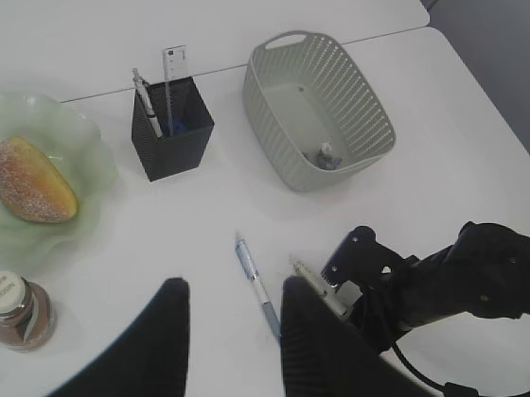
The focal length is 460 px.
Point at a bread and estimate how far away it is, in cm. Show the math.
Location: (32, 189)
Opposite edges: (4, 205), (53, 166)
Span in pixels = √((53 − 4)² + (205 − 166)²) = 63 px
Actual span ≈ 6.7 cm
Distance = focal length × actual span ÷ span in pixels = 460 × 6.7 ÷ 63 = 48.9 cm
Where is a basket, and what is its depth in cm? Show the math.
Location: (309, 97)
Opposite edges: (257, 135), (364, 78)
Span in pixels = √((364 − 257)² + (135 − 78)²) = 121 px
Actual span ≈ 17.7 cm
Distance = focal length × actual span ÷ span in pixels = 460 × 17.7 ÷ 121 = 67.3 cm
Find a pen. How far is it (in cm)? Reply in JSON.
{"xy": [242, 251], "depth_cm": 59.8}
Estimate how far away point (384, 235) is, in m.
0.669
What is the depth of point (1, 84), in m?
0.633
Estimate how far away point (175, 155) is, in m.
0.577
